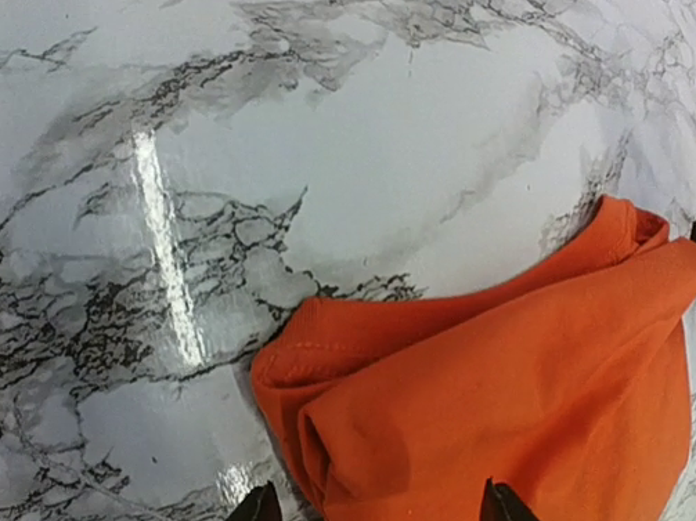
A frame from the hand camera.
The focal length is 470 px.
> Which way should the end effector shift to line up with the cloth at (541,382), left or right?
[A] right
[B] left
[A]
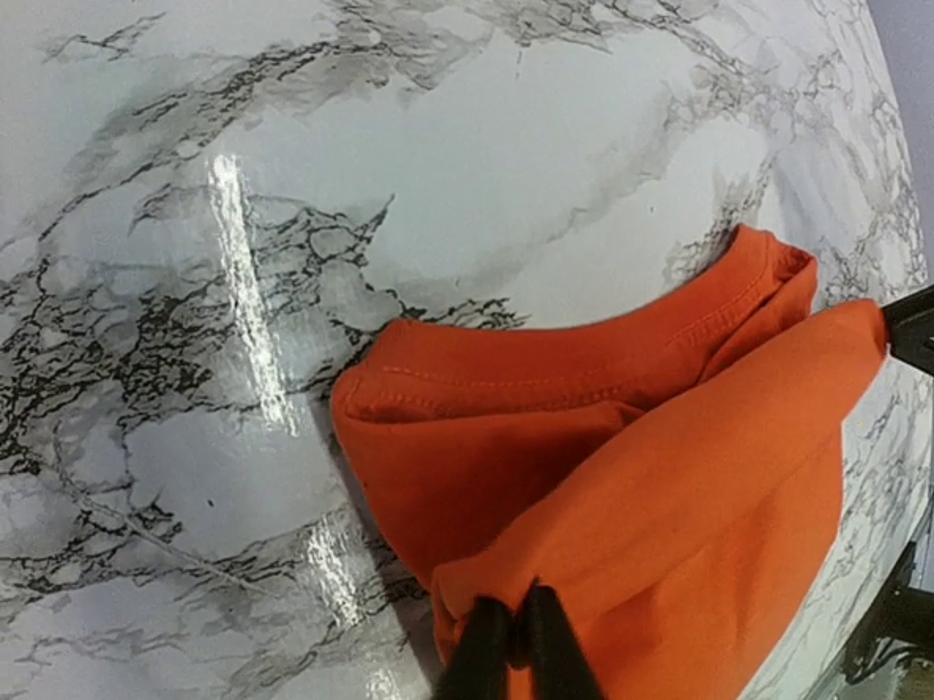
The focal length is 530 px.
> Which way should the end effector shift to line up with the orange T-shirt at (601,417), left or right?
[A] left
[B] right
[B]
